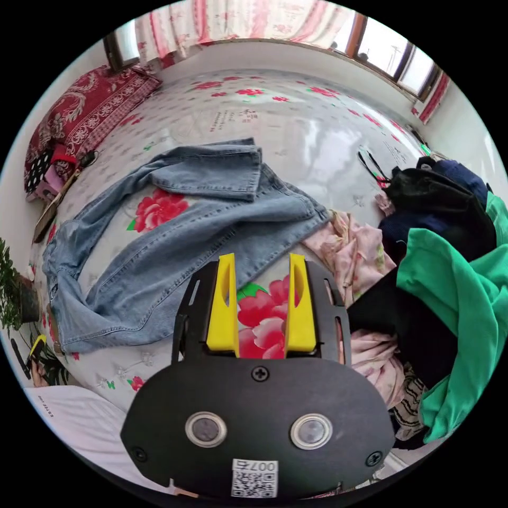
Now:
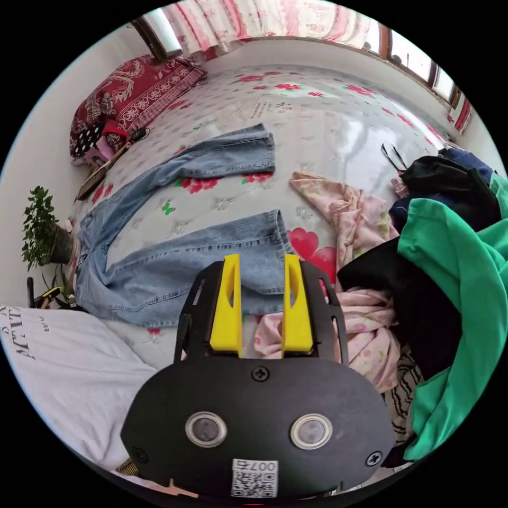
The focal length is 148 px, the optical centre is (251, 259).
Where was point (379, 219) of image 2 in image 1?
[376, 253]
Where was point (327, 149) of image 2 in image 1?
[304, 165]
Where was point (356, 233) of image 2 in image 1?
[354, 274]
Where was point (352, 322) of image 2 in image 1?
[362, 369]
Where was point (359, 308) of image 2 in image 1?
[366, 353]
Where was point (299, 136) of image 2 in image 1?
[270, 151]
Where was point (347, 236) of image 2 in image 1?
[345, 278]
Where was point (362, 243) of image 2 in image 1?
[362, 283]
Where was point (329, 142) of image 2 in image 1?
[305, 156]
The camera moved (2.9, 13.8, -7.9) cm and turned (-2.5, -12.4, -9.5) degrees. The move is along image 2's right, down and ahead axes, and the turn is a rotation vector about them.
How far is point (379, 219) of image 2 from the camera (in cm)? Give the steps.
Same point in image 1: (376, 253)
Lens distortion: too large to triangulate
Depth ≈ 30.9 cm
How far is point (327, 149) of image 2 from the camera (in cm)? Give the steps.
Same point in image 1: (304, 165)
Lens distortion: too large to triangulate
Depth ≈ 46.5 cm
